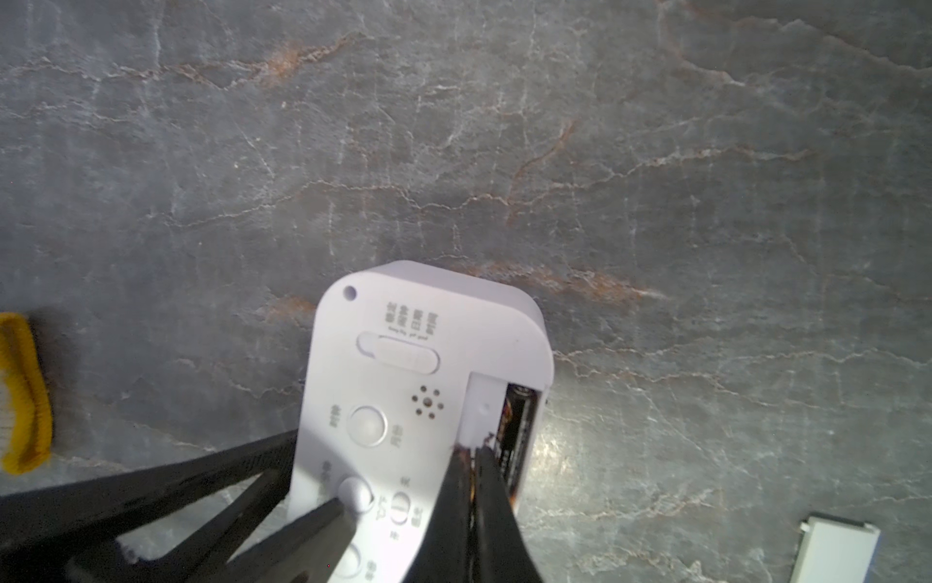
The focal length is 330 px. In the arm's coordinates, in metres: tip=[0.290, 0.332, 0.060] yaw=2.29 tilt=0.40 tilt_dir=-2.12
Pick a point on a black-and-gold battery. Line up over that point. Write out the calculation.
Black-and-gold battery: pixel (517, 428)
Going straight down, the gripper lands at: (484, 395)
Gap right in the image ~ 0.014 m
Gap up in the image ~ 0.009 m (measured in the arm's xy plane; from this camera angle, the point appears below the landing spot)
Image right, in the arm's axes = (cos(yaw), sin(yaw)) = (cos(2.29), sin(2.29)) = (-0.659, 0.752)
Image up, in the arm's axes = (-sin(yaw), cos(yaw)) = (-0.752, -0.659)
Move = gap right * image right + gap up * image up = 0.014 * (-0.659, 0.752) + 0.009 * (-0.752, -0.659) = (-0.016, 0.005) m
Goal = tip + move = (0.290, 0.332) + (-0.016, 0.005) = (0.274, 0.337) m
Distance to move = sqrt((-0.016)**2 + 0.005**2) = 0.017 m
Lined up to begin with (within 0.02 m)? 0.017 < 0.02, so yes
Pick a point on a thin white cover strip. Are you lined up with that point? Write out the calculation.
Thin white cover strip: pixel (836, 549)
Going straight down, the gripper lands at: (484, 395)
Gap right in the image ~ 0.144 m
Gap up in the image ~ -0.053 m
Image right, in the arm's axes = (cos(yaw), sin(yaw)) = (cos(2.29), sin(2.29)) = (-0.659, 0.752)
Image up, in the arm's axes = (-sin(yaw), cos(yaw)) = (-0.752, -0.659)
Move = gap right * image right + gap up * image up = 0.144 * (-0.659, 0.752) + (-0.053) * (-0.752, -0.659) = (-0.055, 0.143) m
Goal = tip + move = (0.290, 0.332) + (-0.055, 0.143) = (0.235, 0.475) m
Distance to move = sqrt((-0.055)**2 + 0.143**2) = 0.153 m
Lined up (within 0.02 m)? 0.153 >= 0.02, so no
